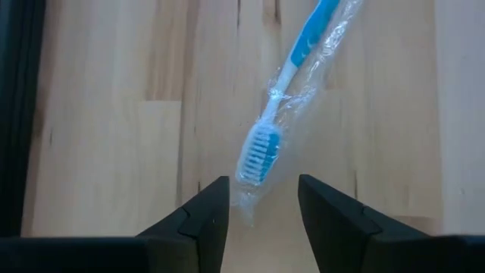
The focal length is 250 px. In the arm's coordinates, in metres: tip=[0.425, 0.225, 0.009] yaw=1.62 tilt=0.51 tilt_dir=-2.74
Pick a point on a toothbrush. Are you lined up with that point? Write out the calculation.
Toothbrush: at (258, 156)
Where the gripper would land: (270, 180)
Gap right in the picture ≈ -0.004 m
Gap up in the picture ≈ 0.012 m
Picture right, in the arm's axes = (cos(yaw), sin(yaw)) = (cos(1.62), sin(1.62)) = (-0.049, 0.999)
Picture up, in the arm's axes = (-sin(yaw), cos(yaw)) = (-0.999, -0.049)
Move = gap right * picture right + gap up * picture up = -0.004 * (-0.049, 0.999) + 0.012 * (-0.999, -0.049) = (-0.012, -0.005) m
New position = tip + move = (0.425, 0.225) + (-0.012, -0.005) = (0.413, 0.220) m
Distance to move = sqrt((-0.012)^2 + (-0.005)^2) = 0.013 m
Lined up (within 0.02 m)? 0.013 < 0.02, so yes
